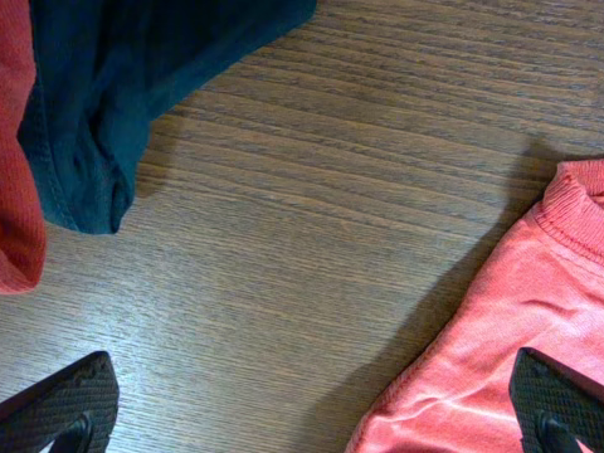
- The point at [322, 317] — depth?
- Roughly 6.6in.
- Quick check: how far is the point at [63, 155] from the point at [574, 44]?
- Roughly 6.3in.
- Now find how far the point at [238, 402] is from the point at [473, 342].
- Roughly 4.2in.
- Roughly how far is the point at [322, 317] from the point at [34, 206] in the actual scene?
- Roughly 4.3in.
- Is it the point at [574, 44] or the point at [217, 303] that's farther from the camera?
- The point at [217, 303].
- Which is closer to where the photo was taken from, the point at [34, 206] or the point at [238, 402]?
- The point at [34, 206].
